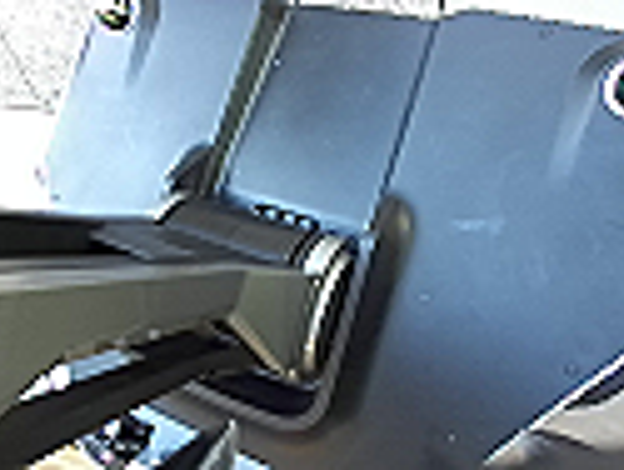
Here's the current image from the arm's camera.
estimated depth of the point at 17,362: 0.136 metres.
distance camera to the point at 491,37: 0.394 metres.
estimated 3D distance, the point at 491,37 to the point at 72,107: 0.474 metres.
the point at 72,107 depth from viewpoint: 0.549 metres.
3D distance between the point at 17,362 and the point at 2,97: 1.097 metres.
